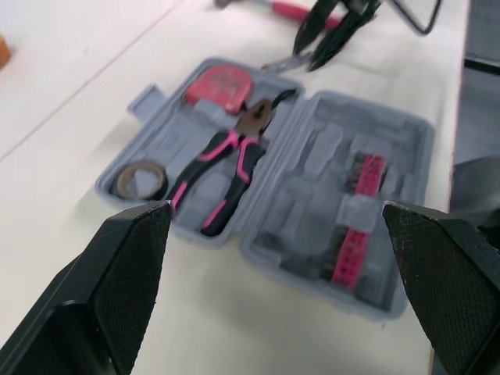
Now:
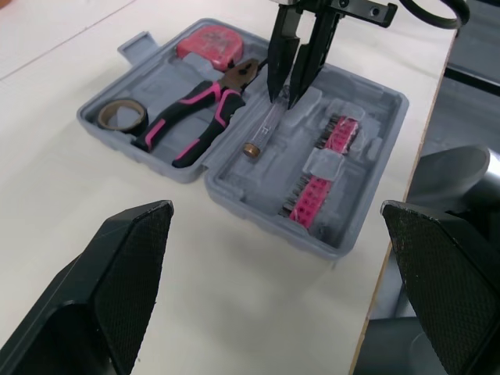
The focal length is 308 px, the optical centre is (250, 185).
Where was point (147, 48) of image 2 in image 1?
[156, 103]
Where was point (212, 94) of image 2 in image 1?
[230, 145]
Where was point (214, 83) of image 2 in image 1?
[230, 134]
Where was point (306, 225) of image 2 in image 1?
[351, 287]
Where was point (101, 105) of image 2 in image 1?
[118, 172]
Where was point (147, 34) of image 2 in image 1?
[154, 87]
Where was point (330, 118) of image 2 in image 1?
[355, 157]
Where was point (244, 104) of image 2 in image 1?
[264, 152]
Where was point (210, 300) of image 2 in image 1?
out of view
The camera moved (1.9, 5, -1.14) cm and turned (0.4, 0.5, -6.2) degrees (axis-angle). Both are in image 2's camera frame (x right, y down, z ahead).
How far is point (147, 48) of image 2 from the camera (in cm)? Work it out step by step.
Same point in image 1: (156, 103)
Lens distortion: small
Corrected for the turn = (156, 103) rotated by (-0.4, -0.5, 6.2) degrees = (163, 95)
Disparity in y = 95 − 48 = 47 px
Pixels from centre = 95 − 185 = -90 px
Depth = (focal length × move down − pixels from centre × move ahead) / disparity = (308 × 5 − (-90) × (-1.14)) / 47 = (1540 − 102.6) / 47 = 1437.4 / 47 = 30.6 cm
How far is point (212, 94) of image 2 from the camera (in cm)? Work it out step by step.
Same point in image 1: (230, 145)
Lens distortion: small
Corrected for the turn = (230, 145) rotated by (-0.4, -0.5, 6.2) degrees = (232, 145)
Disparity in y = 145 − 94 = 51 px
Pixels from centre = 145 − 185 = -40 px
Depth = (focal length × move down − pixels from centre × move ahead) / disparity = (308 × 5 − (-40) × (-1.14)) / 51 = (1540 − 45.6) / 51 = 1494.4 / 51 = 29.3 cm
